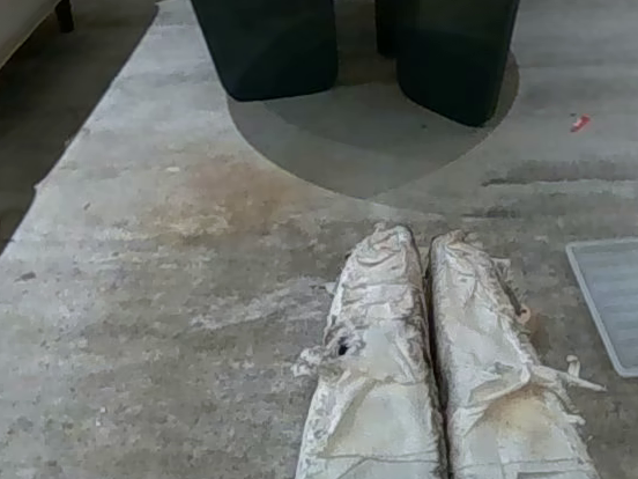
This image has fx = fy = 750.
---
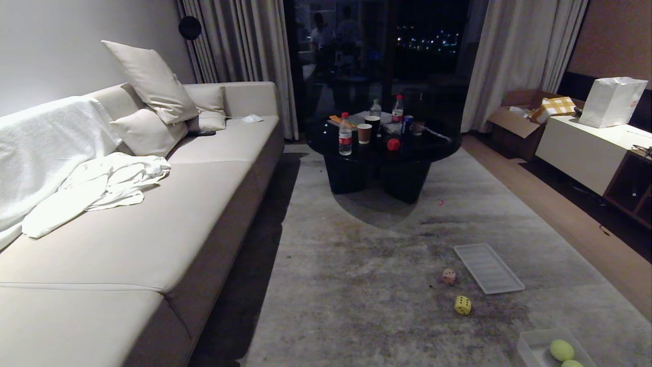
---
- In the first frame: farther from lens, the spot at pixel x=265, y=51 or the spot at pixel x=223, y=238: the spot at pixel x=265, y=51
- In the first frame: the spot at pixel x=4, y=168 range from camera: 149 centimeters
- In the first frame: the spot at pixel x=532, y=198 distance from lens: 126 centimeters
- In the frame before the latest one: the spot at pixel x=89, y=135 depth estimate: 157 centimeters
